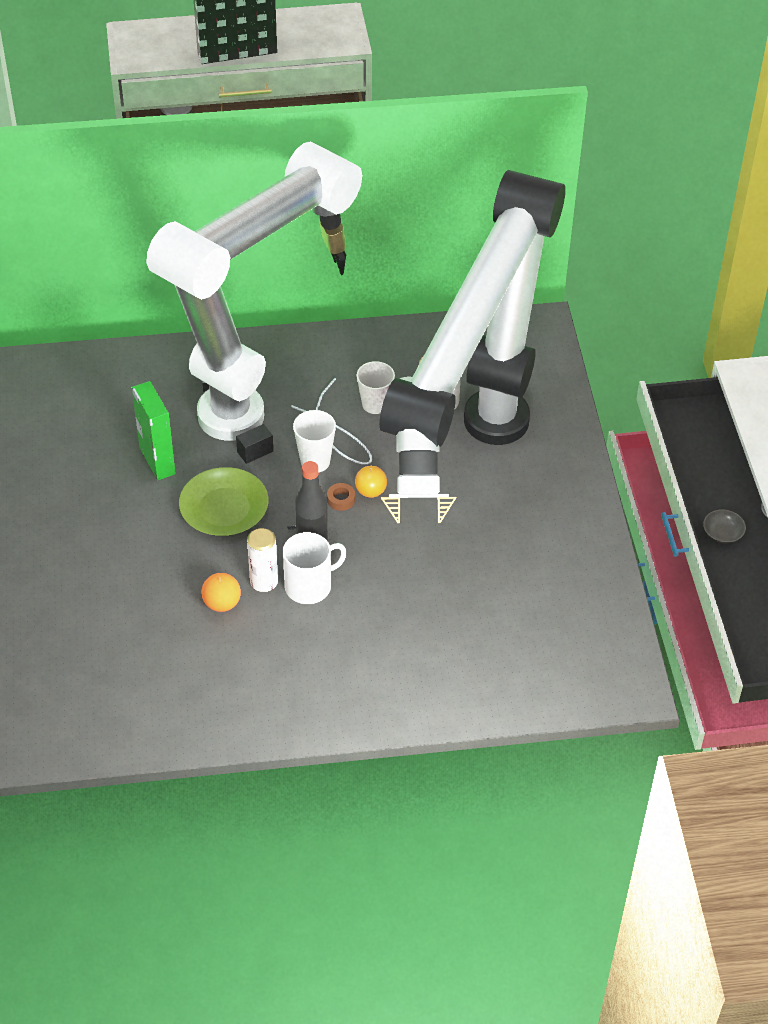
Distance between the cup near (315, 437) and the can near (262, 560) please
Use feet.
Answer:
1.2
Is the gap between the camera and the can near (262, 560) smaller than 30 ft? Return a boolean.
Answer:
True
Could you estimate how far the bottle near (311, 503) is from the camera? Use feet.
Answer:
11.6
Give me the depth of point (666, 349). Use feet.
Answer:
16.4
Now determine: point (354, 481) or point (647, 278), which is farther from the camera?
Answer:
point (647, 278)
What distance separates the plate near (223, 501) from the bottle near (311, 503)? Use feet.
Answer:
0.9
